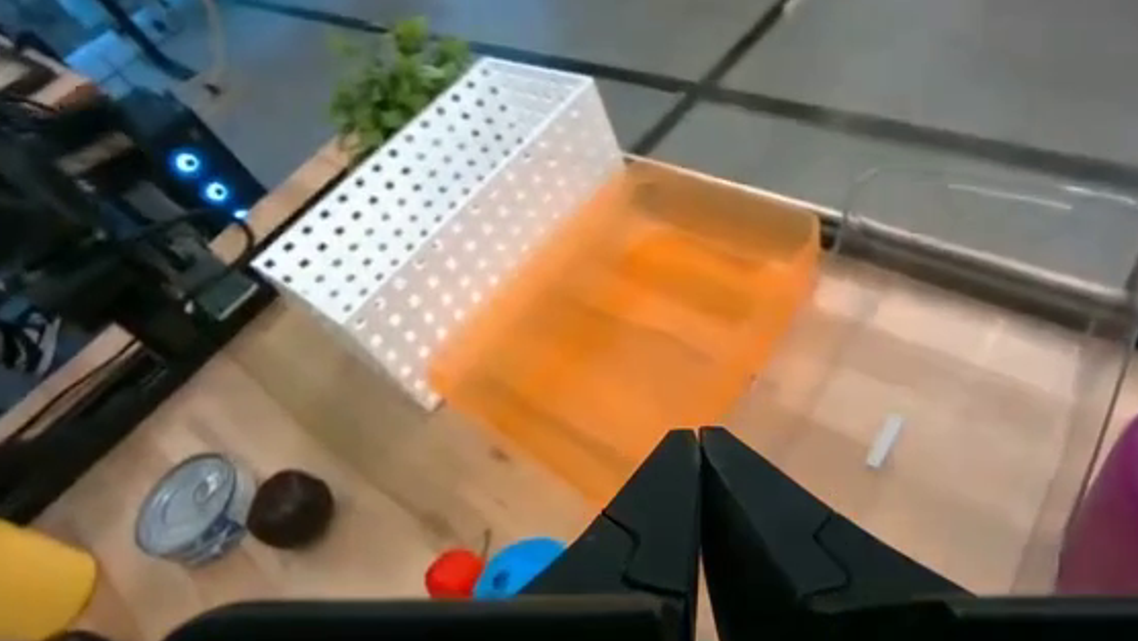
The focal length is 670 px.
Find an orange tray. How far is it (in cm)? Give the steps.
Position in the image: (615, 347)
Endpoints: (518, 449), (761, 197)
Span in the image = sqrt((761 - 518)**2 + (449 - 197)**2) = 350 px
Real span ~ 26.6 cm
Depth = focal length * real span / span in the image = 670 * 26.6 / 350 = 50.9 cm
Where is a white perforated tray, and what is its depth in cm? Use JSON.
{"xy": [355, 246], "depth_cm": 58.7}
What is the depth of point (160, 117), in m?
1.958
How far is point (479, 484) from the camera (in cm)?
49.4
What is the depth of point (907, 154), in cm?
180.4
